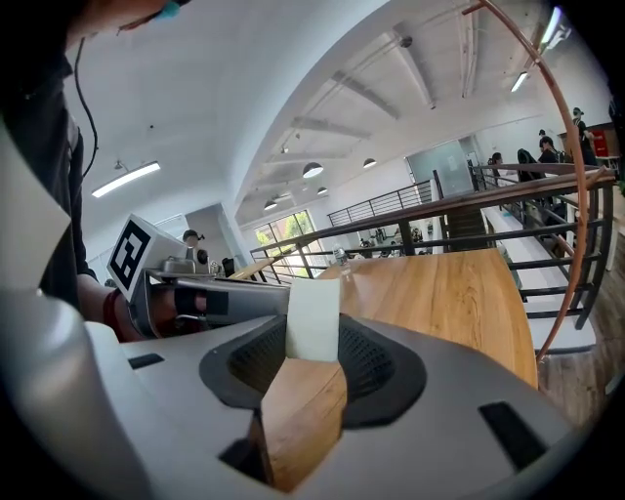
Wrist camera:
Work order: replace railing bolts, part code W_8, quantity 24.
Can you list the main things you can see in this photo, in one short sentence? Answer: I can see a grey gripper, a pale rectangular object, a black-and-white square marker, a wooden surface, metal railings, ceiling lights and some people.
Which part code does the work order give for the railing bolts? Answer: W_8
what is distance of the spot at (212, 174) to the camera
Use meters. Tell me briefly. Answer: The scene depth at the spot at (212, 174) is 2.80 m.
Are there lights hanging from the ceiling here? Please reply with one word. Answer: Yes
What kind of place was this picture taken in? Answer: It was taken inside a bright, open indoor space with white walls and a high white ceiling.
